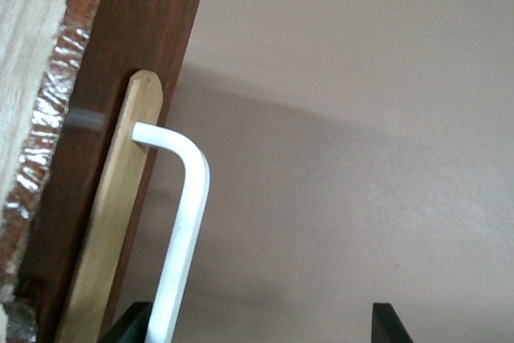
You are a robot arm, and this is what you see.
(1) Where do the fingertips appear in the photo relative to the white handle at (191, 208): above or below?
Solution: Below.
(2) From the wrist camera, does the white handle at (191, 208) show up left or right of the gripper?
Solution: Left.
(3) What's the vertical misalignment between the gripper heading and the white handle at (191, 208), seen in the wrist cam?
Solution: 5.7 centimeters up.
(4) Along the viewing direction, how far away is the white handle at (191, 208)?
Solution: 12.5 centimeters.
